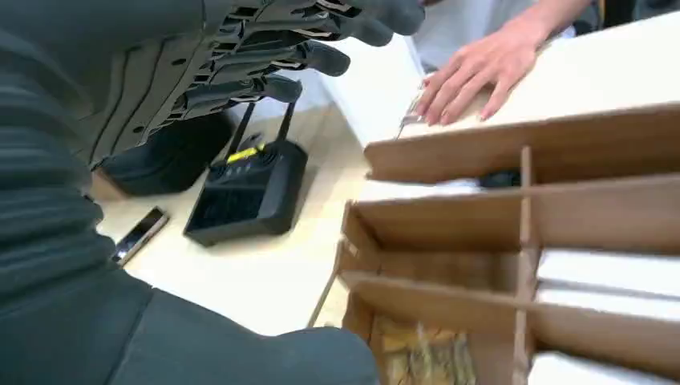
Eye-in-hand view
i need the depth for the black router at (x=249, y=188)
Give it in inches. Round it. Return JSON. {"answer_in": 18}
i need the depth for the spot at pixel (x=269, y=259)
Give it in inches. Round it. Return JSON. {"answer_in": 16}
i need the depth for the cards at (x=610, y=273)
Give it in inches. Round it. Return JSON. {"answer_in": 6}
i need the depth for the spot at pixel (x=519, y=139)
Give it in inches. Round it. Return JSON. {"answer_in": 7}
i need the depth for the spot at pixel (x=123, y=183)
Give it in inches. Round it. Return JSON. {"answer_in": 30}
